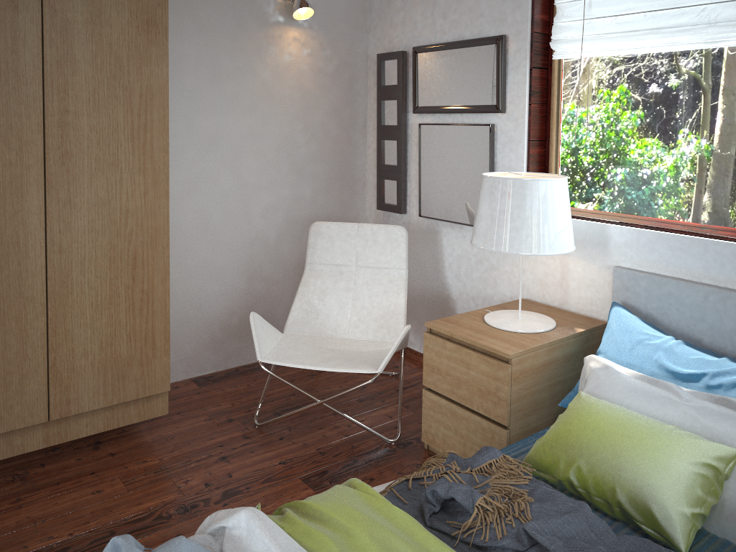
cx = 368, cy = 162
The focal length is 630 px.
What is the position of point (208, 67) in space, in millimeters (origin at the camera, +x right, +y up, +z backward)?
(-799, 475, -3135)

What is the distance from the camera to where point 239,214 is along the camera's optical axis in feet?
10.8

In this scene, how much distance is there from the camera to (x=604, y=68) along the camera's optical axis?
8.78 feet

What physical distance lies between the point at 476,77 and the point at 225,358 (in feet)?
6.33

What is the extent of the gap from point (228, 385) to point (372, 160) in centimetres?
147

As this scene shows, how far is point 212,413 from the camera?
2.79m

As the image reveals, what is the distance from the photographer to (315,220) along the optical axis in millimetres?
3577

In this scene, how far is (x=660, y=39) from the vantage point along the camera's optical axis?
244cm

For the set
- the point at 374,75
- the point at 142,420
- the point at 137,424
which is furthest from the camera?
the point at 374,75

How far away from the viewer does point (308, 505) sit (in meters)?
1.48

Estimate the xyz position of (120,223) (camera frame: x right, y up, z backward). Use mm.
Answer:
(-922, -230, -2334)

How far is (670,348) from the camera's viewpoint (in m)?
2.09

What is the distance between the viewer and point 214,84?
3160 millimetres

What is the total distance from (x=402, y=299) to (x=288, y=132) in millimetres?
1117

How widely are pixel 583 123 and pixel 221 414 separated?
2.06 m

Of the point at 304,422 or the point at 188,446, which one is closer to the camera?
the point at 188,446

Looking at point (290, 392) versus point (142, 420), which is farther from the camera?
point (290, 392)

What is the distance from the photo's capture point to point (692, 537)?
1453mm

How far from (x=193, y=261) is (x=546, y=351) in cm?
177

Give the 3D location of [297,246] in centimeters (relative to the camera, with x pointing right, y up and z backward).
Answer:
(-40, -47, -351)

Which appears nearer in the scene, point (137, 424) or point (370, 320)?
point (137, 424)

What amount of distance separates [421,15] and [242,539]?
2.62 metres

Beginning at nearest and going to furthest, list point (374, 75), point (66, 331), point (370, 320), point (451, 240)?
point (66, 331), point (370, 320), point (451, 240), point (374, 75)
